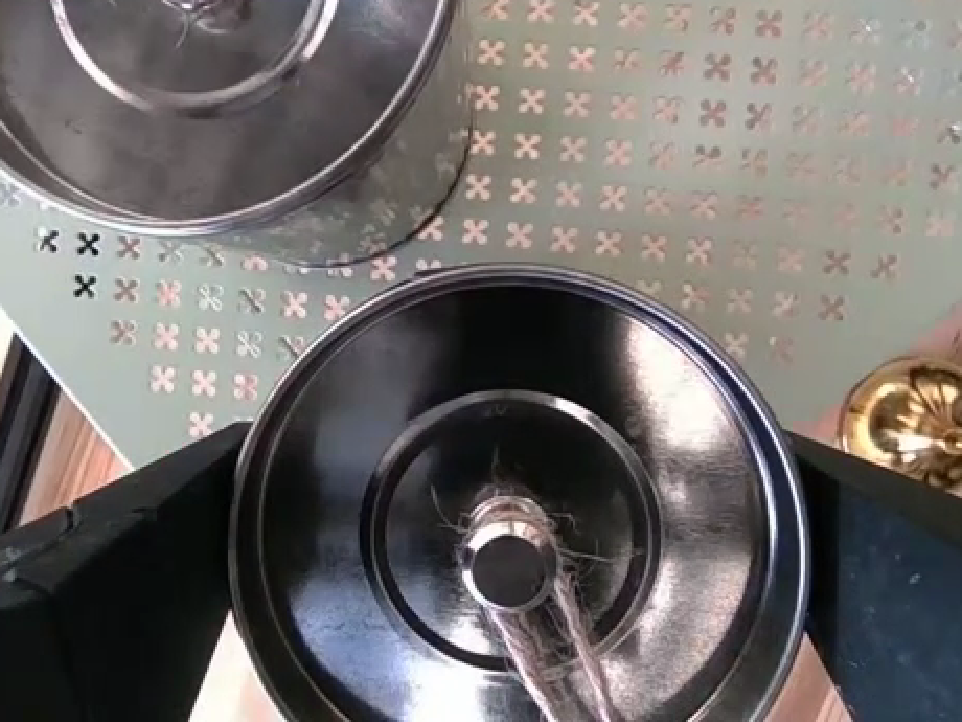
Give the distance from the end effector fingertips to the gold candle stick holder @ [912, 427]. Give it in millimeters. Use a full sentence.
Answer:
The separation between the fingertips and the gold candle stick holder @ [912, 427] measures 272 millimeters.
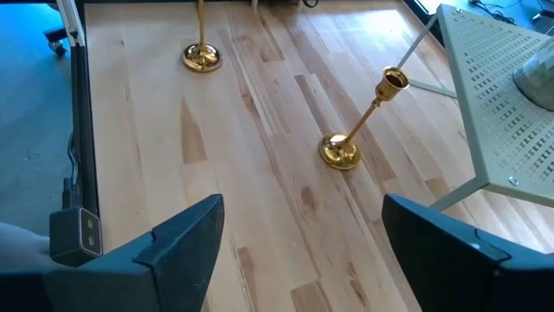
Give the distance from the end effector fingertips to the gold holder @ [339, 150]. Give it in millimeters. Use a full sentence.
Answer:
The separation between the fingertips and the gold holder @ [339, 150] measures 322 millimeters.
